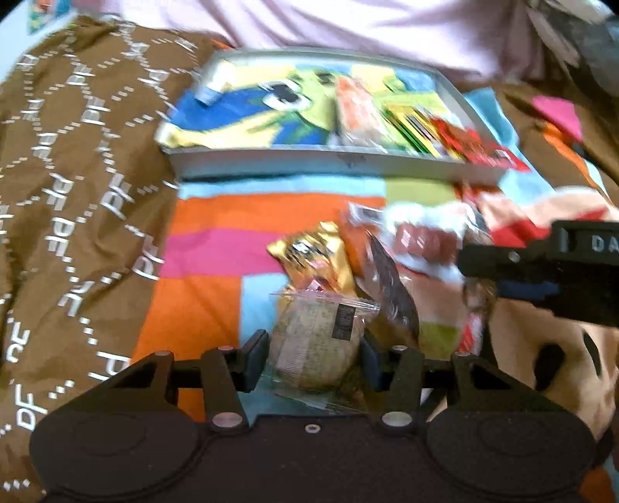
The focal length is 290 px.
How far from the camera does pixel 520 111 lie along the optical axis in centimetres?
29.4

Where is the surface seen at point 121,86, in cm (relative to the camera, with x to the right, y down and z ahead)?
(-21.4, -20.2, 22.2)

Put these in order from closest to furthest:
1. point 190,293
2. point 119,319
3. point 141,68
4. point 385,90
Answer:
1. point 119,319
2. point 190,293
3. point 141,68
4. point 385,90

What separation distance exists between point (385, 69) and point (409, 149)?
0.660 ft

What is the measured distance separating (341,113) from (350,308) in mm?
193

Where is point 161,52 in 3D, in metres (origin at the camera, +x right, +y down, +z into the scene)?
(-0.185, -0.261, 0.244)

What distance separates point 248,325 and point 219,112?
25.3cm

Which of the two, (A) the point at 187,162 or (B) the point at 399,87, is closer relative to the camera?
(A) the point at 187,162

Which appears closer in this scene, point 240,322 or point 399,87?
point 240,322

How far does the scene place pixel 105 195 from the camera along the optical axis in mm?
189

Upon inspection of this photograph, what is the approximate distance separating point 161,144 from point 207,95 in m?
0.124

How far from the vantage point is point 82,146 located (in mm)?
207

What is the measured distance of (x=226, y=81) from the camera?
32.9 centimetres

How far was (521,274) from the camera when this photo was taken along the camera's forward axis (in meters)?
0.109

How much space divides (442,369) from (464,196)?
0.783ft

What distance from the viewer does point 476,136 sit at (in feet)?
0.938

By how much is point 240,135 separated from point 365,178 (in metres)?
0.139

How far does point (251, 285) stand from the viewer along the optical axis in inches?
8.50

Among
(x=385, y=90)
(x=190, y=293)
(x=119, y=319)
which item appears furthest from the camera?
(x=385, y=90)

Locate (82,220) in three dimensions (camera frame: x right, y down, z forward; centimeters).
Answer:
(-19.2, -3.8, 18.2)

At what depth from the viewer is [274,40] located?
1.227 feet

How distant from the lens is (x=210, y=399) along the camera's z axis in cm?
6.7

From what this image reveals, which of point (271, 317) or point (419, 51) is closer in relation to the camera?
point (271, 317)
